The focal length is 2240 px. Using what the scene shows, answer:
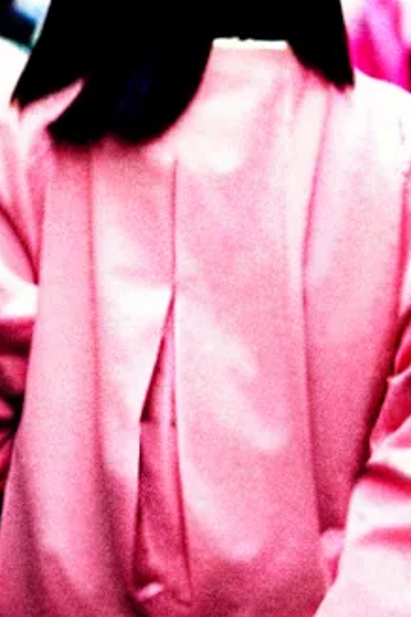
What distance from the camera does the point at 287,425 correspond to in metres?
3.09

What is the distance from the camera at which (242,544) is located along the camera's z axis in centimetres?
306

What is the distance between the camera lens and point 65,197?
3.12 meters

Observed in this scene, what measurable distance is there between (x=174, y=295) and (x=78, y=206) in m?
0.19

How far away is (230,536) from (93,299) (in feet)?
1.24

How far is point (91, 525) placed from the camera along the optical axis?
3.07m

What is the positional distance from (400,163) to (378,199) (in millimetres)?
65

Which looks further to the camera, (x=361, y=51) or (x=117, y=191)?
(x=361, y=51)

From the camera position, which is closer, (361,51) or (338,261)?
(338,261)

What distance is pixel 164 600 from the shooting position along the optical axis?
307 centimetres

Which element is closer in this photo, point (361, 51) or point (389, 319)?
point (389, 319)

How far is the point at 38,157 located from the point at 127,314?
26cm

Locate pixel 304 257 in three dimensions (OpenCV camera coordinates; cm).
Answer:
(14, -7, 312)

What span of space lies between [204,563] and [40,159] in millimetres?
606

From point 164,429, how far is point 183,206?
1.01ft

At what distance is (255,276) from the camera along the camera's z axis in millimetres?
3087

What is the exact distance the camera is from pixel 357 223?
3126mm

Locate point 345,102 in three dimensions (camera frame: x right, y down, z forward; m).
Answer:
(0.20, -0.29, 3.17)

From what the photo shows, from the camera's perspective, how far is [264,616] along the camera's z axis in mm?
3083

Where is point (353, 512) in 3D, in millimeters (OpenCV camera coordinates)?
(205, 282, 3113)

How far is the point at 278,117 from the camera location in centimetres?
311
